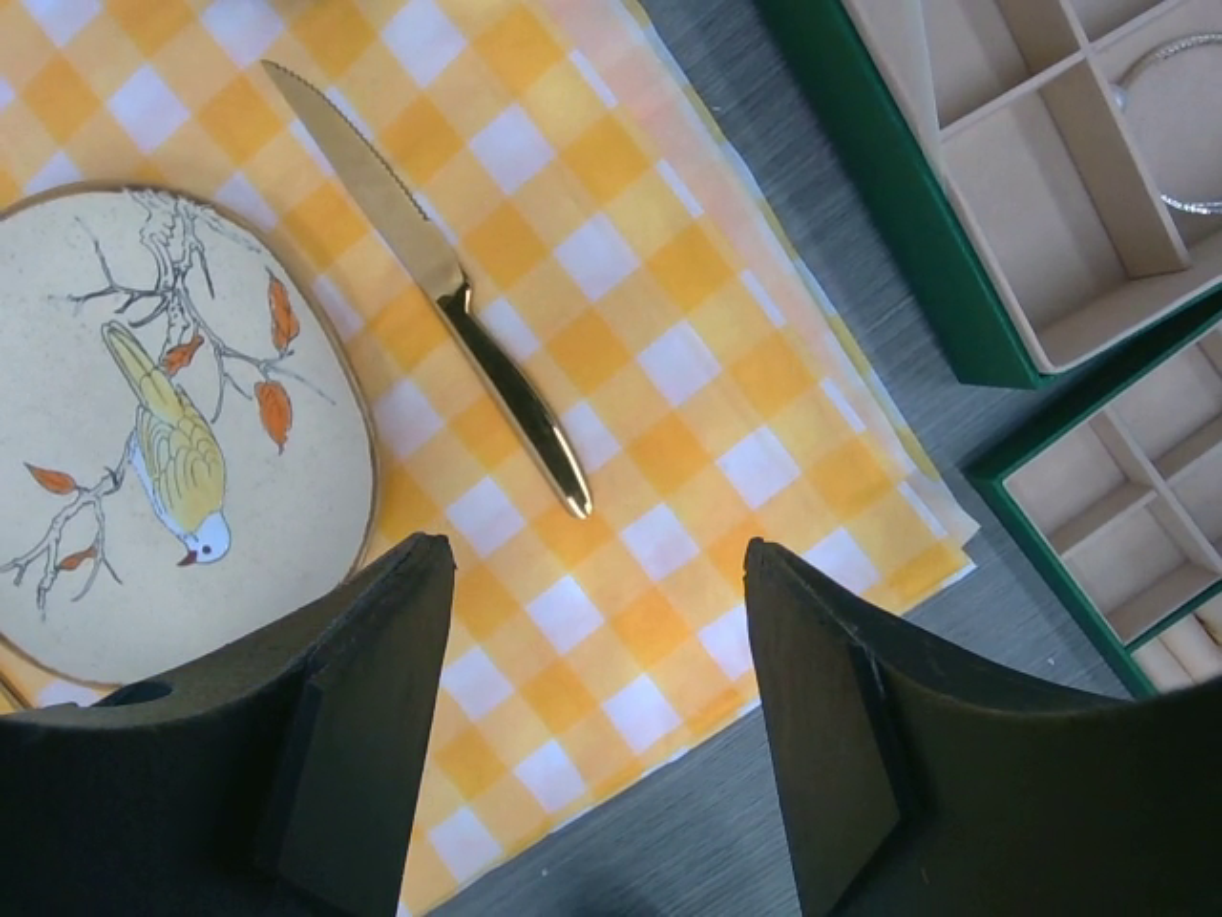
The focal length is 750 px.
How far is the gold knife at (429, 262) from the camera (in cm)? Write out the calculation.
Physical size ≈ 19.8 cm
Edges: (302, 78), (591, 496)
Size in pixels = √((591 - 302)² + (496 - 78)²) = 508 px
Depth = focal length × physical size / size in pixels = 750 × 19.8 / 508 = 29.2 cm
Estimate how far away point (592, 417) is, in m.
0.30
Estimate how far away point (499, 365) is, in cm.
29.9
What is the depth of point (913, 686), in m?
0.07
